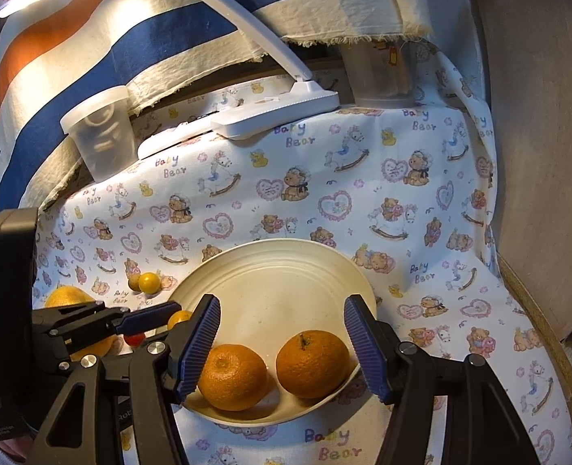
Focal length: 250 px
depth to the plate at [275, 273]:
25.4 centimetres
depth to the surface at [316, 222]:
27.2 centimetres
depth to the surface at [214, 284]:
25.8 centimetres
